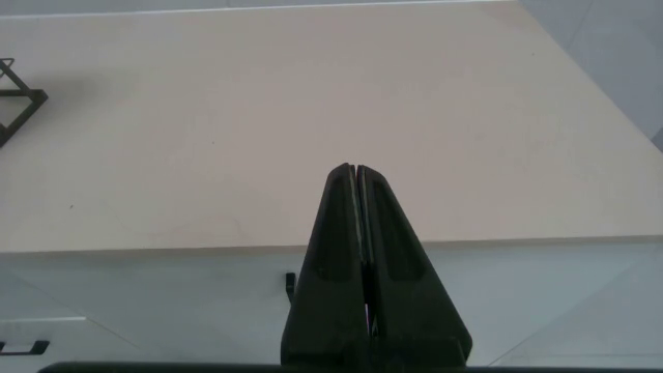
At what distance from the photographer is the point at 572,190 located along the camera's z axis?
1.268ft

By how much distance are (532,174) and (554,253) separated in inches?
3.71

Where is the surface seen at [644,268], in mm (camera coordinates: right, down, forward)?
(374, 100, 402)

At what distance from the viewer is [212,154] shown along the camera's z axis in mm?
445

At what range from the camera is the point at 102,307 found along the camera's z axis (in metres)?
0.503

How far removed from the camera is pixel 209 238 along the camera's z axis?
1.200 feet

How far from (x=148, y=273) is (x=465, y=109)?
473 mm

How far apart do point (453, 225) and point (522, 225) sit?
0.240ft

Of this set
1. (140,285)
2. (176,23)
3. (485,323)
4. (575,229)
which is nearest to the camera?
(575,229)

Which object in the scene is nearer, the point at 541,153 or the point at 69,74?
the point at 541,153

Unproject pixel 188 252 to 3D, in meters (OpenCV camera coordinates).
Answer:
(-0.153, 0.072, 0.364)

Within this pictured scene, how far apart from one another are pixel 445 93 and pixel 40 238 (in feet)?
1.802

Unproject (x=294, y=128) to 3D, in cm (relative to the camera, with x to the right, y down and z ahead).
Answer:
(-4.9, -7.8, 47.2)

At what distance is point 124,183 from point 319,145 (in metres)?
0.246

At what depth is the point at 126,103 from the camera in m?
0.521

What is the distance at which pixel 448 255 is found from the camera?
37.2 centimetres

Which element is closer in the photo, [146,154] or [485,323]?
[146,154]

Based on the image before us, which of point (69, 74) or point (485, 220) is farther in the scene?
point (69, 74)

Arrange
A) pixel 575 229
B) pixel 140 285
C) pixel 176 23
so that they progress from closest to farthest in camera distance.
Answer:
pixel 575 229 < pixel 140 285 < pixel 176 23

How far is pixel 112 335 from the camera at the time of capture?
2.068 feet

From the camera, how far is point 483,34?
0.622 meters

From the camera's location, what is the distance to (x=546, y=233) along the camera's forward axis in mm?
353

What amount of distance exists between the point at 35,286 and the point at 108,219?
0.164 meters
